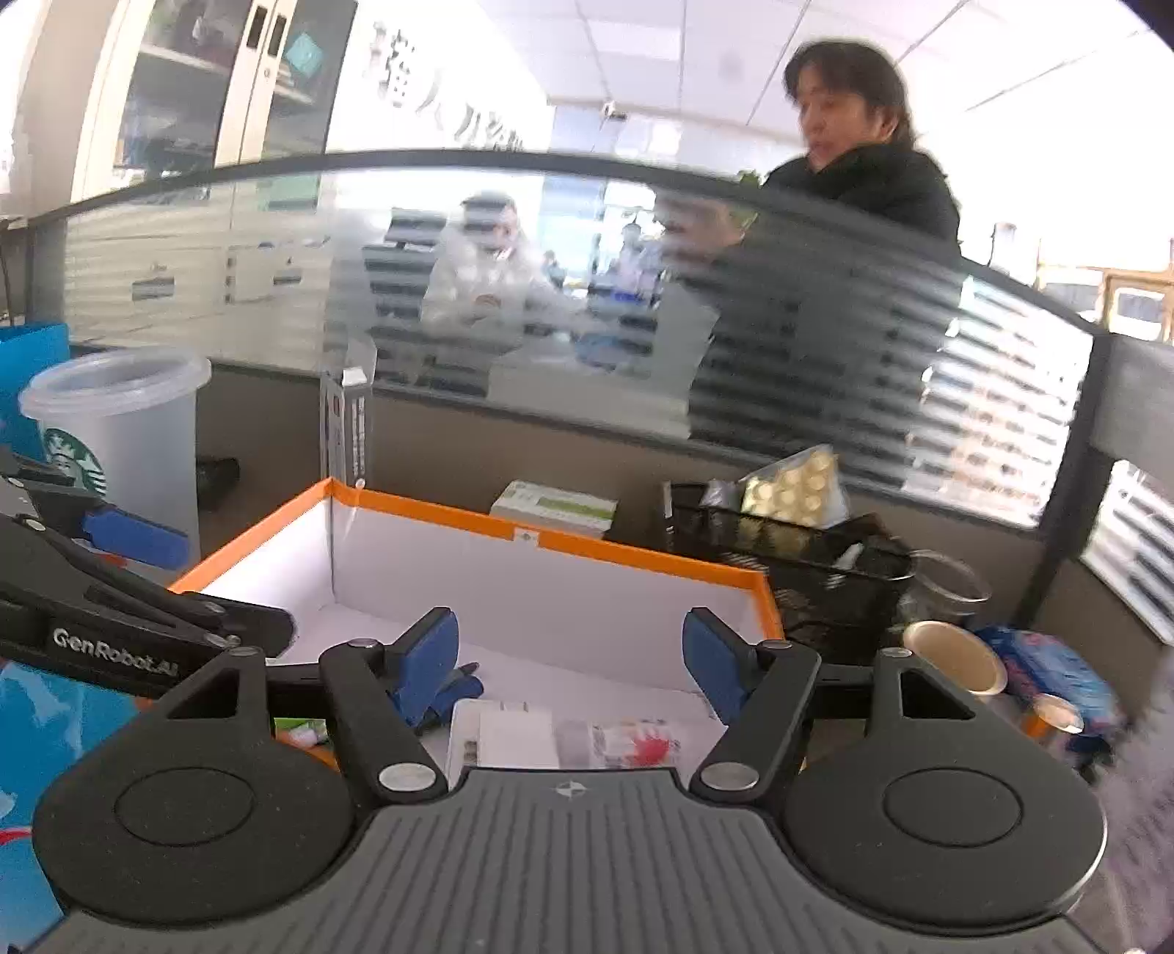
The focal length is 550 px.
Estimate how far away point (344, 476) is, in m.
0.430
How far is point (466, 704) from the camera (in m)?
0.292
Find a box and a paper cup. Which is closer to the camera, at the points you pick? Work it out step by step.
Box: at (536, 505), depth ≈ 43.7 cm
Paper cup: at (947, 647), depth ≈ 28.2 cm
Compare the depths: 28.2 < 43.7
Closer: paper cup
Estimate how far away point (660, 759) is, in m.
0.238
